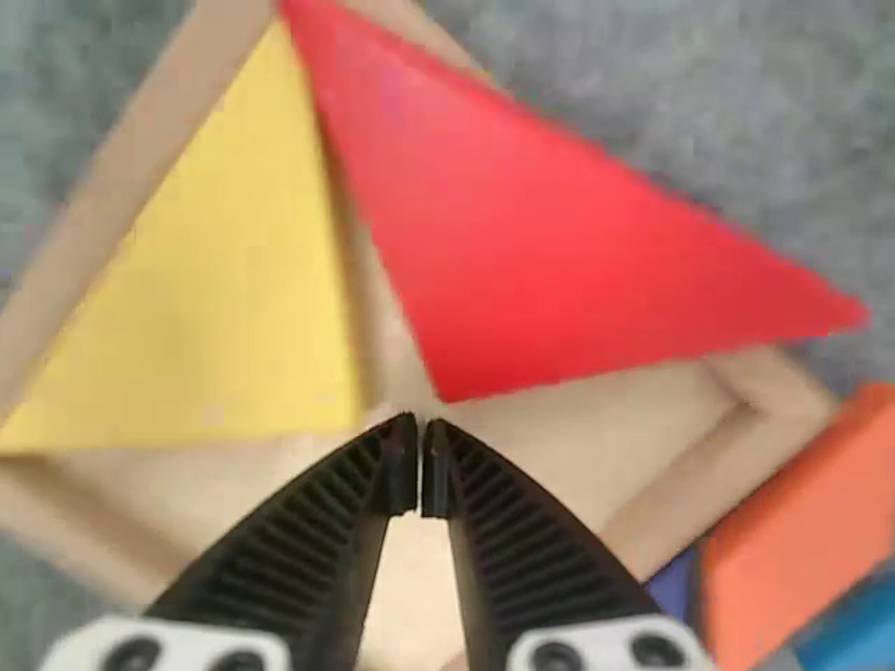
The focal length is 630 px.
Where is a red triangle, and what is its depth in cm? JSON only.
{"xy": [539, 262], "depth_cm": 9.7}
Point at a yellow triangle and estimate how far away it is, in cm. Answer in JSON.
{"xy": [210, 334], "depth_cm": 10.5}
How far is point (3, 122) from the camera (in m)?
0.103
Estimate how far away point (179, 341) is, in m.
0.106
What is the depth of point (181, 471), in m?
0.122
